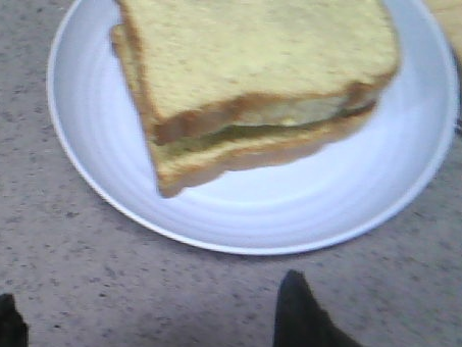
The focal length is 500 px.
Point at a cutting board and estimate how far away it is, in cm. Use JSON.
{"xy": [461, 17], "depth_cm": 31.0}
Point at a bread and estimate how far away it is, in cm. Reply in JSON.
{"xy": [221, 63], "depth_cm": 24.6}
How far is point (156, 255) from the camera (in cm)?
27.2
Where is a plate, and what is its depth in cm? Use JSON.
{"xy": [312, 203], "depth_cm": 27.4}
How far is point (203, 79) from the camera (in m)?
0.241
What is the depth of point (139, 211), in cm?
26.0
